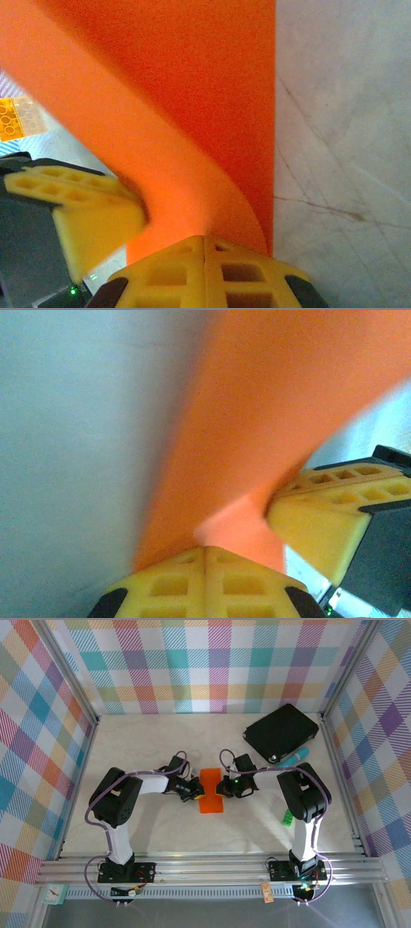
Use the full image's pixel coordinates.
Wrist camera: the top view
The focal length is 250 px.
The camera is separated from the sheet @ 192,77 by 62 mm.
The gripper is lined up with the sheet @ 192,77 once it moves 4 mm to the left and 62 mm up.
